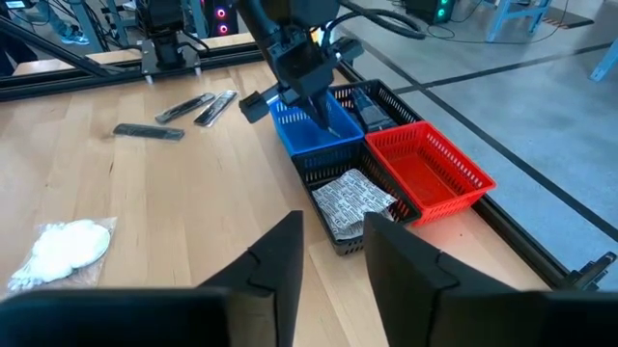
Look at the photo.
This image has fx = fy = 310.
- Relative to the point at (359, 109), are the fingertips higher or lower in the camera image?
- The fingertips are lower in the camera image.
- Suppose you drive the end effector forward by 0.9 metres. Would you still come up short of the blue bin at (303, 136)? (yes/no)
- No.
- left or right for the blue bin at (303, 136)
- I'm going with left.
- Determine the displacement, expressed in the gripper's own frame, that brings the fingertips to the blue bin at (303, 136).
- It's 0.017 metres to the left, 0.077 metres down and 0.440 metres forward in the gripper's frame.
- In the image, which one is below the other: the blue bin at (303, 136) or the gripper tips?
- In the image, the gripper tips are below the blue bin at (303, 136).
